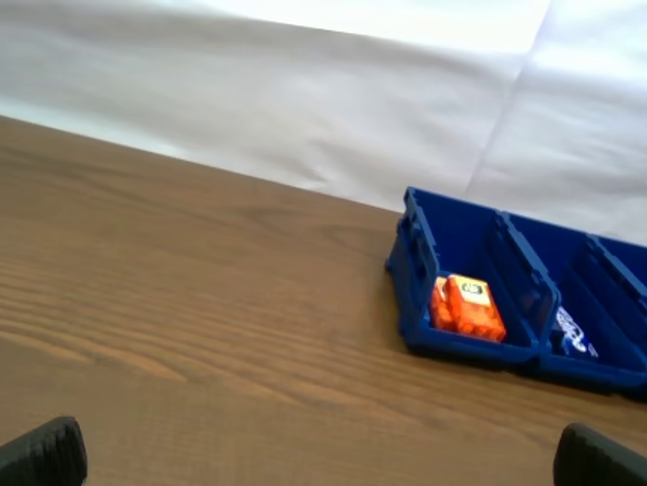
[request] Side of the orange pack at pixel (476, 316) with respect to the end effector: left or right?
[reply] Right.
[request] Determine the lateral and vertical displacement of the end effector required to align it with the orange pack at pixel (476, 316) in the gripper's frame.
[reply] 113 millimetres to the right, 127 millimetres down.
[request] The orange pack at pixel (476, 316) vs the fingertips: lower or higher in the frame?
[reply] Higher.
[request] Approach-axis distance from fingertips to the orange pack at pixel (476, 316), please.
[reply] 261 millimetres.
